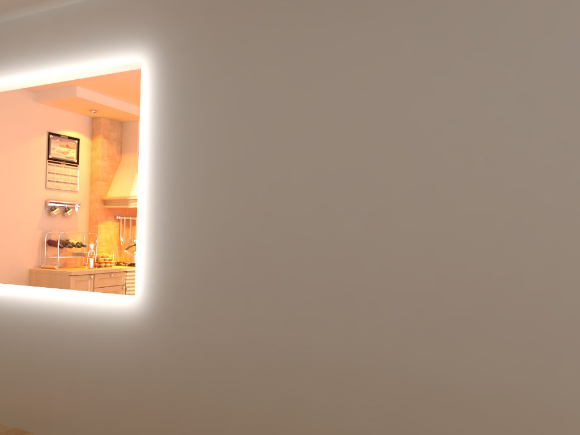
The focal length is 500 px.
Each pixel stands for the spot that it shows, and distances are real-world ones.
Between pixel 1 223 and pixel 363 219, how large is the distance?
4.08 meters

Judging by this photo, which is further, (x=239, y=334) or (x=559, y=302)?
(x=239, y=334)

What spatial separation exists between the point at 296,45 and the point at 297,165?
0.59 m

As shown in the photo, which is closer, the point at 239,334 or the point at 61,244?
the point at 239,334

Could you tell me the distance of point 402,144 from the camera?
2.21 meters

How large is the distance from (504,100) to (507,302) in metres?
0.81

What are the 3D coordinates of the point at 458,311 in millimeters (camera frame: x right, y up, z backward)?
(697, -390, -2079)

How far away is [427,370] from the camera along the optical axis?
6.97ft

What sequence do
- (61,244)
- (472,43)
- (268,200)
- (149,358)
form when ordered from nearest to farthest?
1. (472,43)
2. (268,200)
3. (149,358)
4. (61,244)

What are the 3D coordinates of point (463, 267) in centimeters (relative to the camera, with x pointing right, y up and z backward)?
(72, -21, -208)

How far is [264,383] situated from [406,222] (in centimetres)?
105

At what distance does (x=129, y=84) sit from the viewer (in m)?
4.87

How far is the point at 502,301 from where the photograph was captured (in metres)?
2.01

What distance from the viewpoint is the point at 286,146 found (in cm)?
246

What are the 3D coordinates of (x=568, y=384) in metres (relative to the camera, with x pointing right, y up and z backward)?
(1.05, -0.63, -1.90)

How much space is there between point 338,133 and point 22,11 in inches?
93.6

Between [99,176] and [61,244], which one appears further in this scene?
[99,176]

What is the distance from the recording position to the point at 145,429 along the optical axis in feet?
9.09

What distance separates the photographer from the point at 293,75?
8.06ft

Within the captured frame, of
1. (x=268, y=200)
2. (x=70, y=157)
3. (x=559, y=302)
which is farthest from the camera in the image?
(x=70, y=157)

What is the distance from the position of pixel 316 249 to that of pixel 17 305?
2.14m

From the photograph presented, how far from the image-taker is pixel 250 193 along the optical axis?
2.54m

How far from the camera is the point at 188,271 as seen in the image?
8.81 feet
